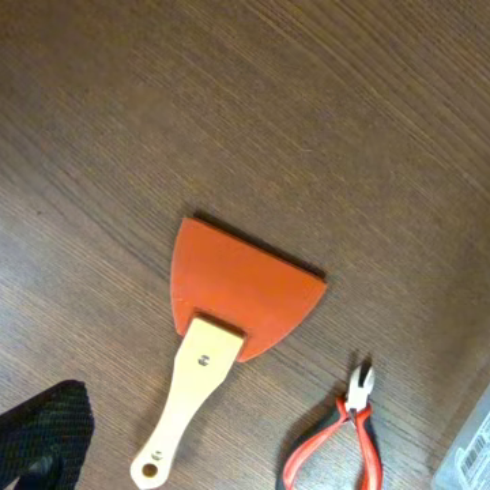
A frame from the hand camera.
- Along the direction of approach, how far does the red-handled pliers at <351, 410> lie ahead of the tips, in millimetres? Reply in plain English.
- Projected onto the approach axis, the distance from the fingertips to the red-handled pliers at <351, 410> comes to 146 millimetres.
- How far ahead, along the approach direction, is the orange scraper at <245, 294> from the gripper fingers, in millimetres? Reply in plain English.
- Depth-wise, along the approach, the orange scraper at <245, 294> lies in front of the fingers by 164 millimetres.
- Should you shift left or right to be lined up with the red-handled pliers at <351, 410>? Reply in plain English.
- Aligning the TCP with the red-handled pliers at <351, 410> requires a shift to the right.
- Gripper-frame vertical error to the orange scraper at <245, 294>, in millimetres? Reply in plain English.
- The TCP, moving up or down in the tool frame to center on the orange scraper at <245, 294>, needs to go 77 millimetres down.
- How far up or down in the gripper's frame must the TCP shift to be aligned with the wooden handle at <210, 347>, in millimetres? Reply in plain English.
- In the gripper frame, the vertical correction needed to align with the wooden handle at <210, 347> is 106 millimetres down.
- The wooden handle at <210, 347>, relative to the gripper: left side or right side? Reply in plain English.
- The side of the gripper that the wooden handle at <210, 347> is on is the left.
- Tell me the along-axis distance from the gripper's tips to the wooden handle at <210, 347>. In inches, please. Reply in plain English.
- The wooden handle at <210, 347> lies ahead of the gripper tips, along the gripper axis, by 5.8 inches.
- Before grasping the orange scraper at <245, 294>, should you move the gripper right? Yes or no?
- no
